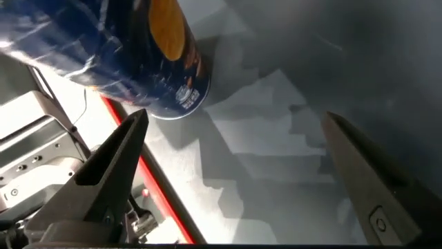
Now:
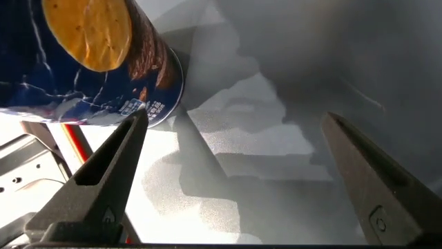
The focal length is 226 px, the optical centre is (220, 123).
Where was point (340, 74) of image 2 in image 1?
[316, 32]
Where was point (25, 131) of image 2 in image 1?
[45, 113]
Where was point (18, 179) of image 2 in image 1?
[40, 157]
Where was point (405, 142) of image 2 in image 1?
[369, 81]
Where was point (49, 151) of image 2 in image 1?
[66, 131]
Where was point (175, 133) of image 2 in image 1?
hidden
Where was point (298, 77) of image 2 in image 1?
[283, 36]
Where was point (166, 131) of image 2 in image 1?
hidden
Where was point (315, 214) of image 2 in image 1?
[301, 140]
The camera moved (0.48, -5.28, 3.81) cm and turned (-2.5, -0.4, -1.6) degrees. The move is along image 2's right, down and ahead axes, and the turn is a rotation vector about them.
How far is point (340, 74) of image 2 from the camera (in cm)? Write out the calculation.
In image 1: (316, 32)
Lens distortion: small
Corrected for the turn = (316, 32) rotated by (2.5, 0.4, 1.6) degrees = (322, 23)
Shift in y = 23 − 74 = -51 px
Pixels from centre = 23 − 123 = -100 px
Depth = (focal length × move down − pixels from centre × move ahead) ÷ shift = (226 × (-5.28) − (-100) × 3.81) ÷ (-51) = (-1193.28 − (-381)) ÷ (-51) = -812.28 ÷ (-51) = 15.9 cm
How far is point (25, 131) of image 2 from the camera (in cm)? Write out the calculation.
In image 1: (45, 113)
Lens distortion: small
Corrected for the turn = (45, 113) rotated by (2.5, 0.4, 1.6) degrees = (47, 98)
Shift in y = 98 − 131 = -33 px
Pixels from centre = 98 − 123 = -25 px
Depth = (focal length × move down − pixels from centre × move ahead) ÷ shift = (226 × (-5.28) − (-25) × 3.81) ÷ (-33) = (-1193.28 − (-95.25)) ÷ (-33) = -1098.03 ÷ (-33) = 33.3 cm
